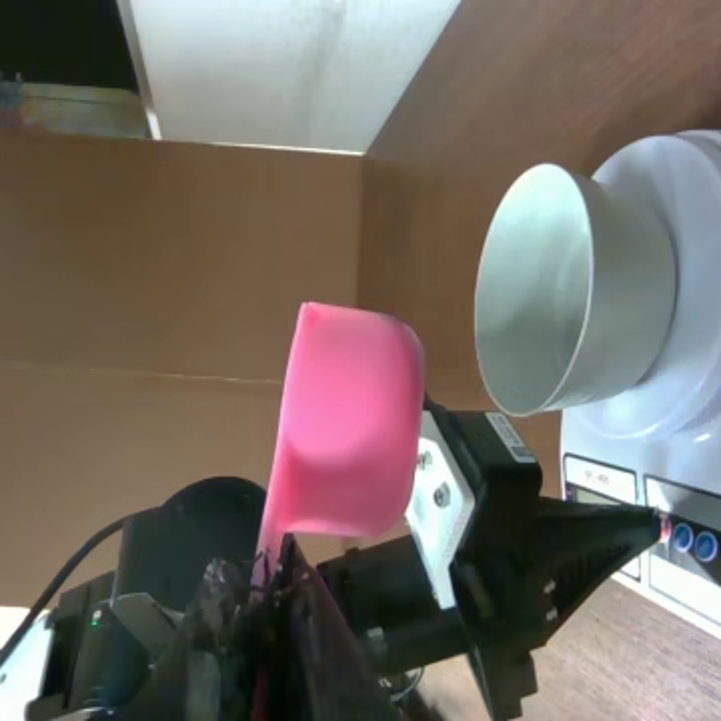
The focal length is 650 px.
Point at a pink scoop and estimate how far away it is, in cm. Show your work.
Pixel: (343, 473)
Endpoints: (332, 532), (367, 311)
Size in the image = sqrt((367 - 332)**2 + (532 - 311)**2) = 224 px
Physical size ~ 3.9 cm
Distance = focal length * physical size / size in the image = 650 * 3.9 / 224 = 11.3 cm
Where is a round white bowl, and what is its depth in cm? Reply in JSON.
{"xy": [555, 263], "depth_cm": 35.9}
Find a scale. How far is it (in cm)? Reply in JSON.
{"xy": [689, 447], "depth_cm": 28.3}
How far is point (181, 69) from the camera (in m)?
0.890
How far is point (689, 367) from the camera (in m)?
0.266
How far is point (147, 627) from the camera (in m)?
0.239
